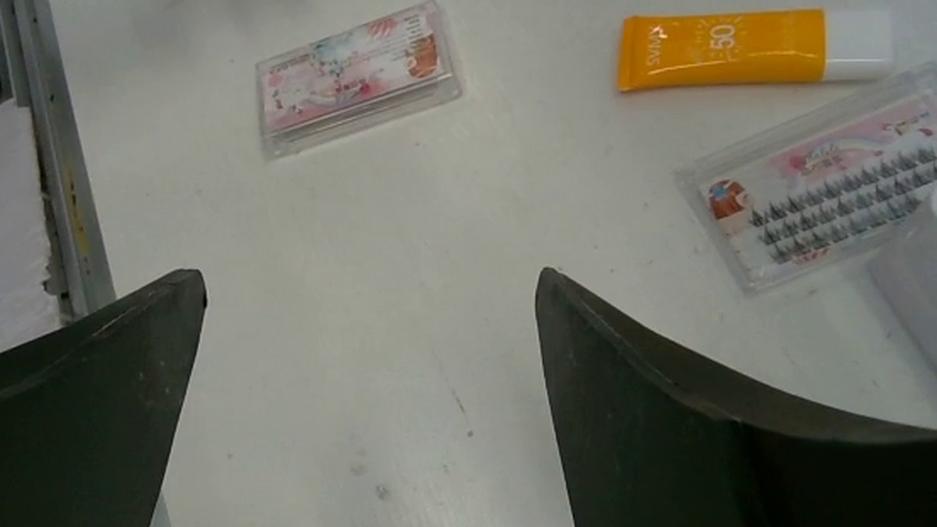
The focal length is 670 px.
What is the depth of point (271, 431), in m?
0.328
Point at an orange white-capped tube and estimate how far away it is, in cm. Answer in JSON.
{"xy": [781, 44], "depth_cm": 30.0}
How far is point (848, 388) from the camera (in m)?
0.261
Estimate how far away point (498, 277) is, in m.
0.323
